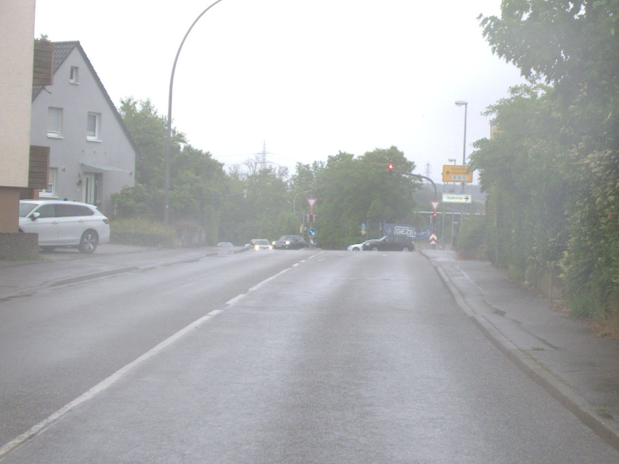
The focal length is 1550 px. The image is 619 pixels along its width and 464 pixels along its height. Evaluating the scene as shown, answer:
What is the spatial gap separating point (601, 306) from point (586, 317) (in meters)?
0.91

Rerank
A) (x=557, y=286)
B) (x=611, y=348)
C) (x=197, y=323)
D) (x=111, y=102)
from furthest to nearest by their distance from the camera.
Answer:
1. (x=111, y=102)
2. (x=557, y=286)
3. (x=197, y=323)
4. (x=611, y=348)

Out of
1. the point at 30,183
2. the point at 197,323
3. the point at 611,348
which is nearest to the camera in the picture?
the point at 611,348

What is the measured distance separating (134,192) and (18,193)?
27197 mm

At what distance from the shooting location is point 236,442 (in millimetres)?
10083

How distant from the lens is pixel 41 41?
39332 mm

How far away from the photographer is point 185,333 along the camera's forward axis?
61.0 ft

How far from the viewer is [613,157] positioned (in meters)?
17.7

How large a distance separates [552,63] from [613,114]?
3.82ft

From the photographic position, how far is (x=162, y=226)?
56700 mm

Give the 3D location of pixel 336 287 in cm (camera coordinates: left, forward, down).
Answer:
(-52, 2983, 105)

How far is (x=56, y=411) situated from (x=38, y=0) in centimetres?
2910

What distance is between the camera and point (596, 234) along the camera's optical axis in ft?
72.1

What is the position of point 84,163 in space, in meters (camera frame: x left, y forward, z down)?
(10.00, 69.29, -3.06)

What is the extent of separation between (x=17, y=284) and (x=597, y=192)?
11175mm

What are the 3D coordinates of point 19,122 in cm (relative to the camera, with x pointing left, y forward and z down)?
(722, 3884, -271)

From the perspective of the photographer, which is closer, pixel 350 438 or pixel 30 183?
pixel 350 438

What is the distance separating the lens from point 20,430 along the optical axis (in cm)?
1046

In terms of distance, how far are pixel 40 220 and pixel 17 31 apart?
6142mm

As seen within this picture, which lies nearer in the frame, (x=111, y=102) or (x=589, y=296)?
(x=589, y=296)

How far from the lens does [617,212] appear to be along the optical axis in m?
20.3

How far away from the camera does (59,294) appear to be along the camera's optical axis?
86.8 ft

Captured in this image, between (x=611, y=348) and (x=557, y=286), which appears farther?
(x=557, y=286)
